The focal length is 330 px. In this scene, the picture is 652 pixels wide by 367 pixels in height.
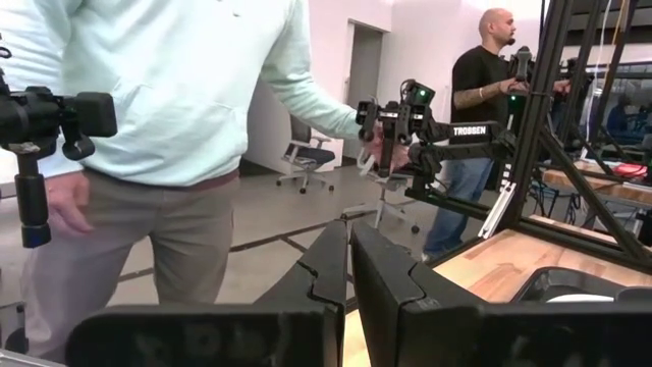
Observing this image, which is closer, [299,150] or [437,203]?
[437,203]

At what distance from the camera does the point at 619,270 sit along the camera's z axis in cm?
59.4

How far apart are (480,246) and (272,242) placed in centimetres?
204.3

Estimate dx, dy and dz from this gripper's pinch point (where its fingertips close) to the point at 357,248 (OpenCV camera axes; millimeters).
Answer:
(-2, -1, -19)

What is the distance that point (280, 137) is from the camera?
14.615ft

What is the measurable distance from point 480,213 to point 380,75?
15.833 feet

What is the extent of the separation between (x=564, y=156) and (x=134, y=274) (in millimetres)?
2189

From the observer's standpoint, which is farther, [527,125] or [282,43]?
[527,125]

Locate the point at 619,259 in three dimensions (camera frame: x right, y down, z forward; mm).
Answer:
(558, 146, 621)

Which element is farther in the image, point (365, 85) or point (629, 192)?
point (365, 85)

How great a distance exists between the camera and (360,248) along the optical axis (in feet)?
0.285

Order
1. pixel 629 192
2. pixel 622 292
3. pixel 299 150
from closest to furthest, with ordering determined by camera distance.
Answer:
1. pixel 622 292
2. pixel 629 192
3. pixel 299 150

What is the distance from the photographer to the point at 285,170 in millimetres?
4490

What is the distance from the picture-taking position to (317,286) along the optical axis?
0.212 ft

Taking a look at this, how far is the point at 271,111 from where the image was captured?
4.466 m

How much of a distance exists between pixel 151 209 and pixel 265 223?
2322 millimetres

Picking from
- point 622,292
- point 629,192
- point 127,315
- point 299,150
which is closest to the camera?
point 127,315

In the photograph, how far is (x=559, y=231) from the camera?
2.389 ft

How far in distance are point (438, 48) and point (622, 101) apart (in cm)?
221.8

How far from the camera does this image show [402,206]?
11.809ft

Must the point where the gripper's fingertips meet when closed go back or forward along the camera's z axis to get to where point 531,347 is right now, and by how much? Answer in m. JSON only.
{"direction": "back", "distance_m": 0.073}

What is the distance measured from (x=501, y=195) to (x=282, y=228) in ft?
7.232

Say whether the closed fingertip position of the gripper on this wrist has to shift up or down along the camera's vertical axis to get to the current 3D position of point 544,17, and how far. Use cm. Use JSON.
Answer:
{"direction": "up", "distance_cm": 35.7}

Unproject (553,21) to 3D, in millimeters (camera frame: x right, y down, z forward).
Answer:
(460, -321, 660)

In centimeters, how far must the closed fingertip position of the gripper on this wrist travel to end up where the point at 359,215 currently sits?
323.7

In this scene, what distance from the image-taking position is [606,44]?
131.72 inches

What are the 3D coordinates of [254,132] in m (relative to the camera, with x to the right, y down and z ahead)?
(-0.986, -0.707, 4.690)
